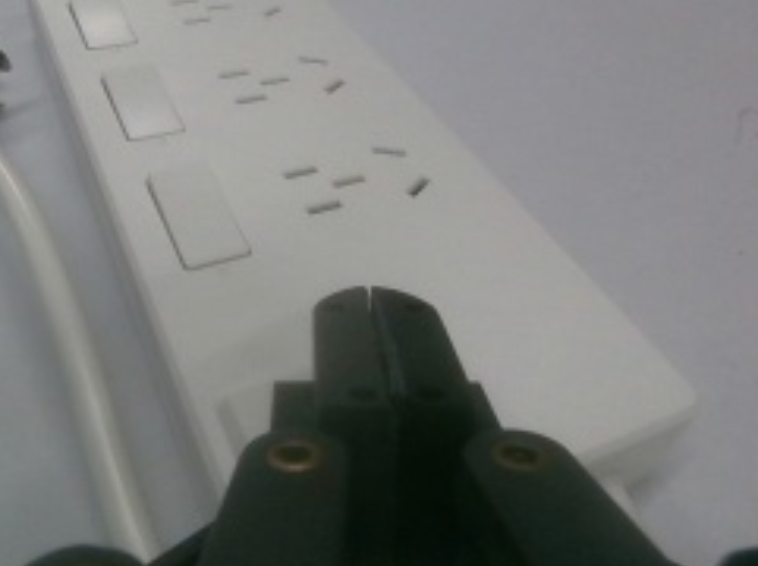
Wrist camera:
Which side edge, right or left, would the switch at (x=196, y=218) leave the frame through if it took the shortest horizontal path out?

left

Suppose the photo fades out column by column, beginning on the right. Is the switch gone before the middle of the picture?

no

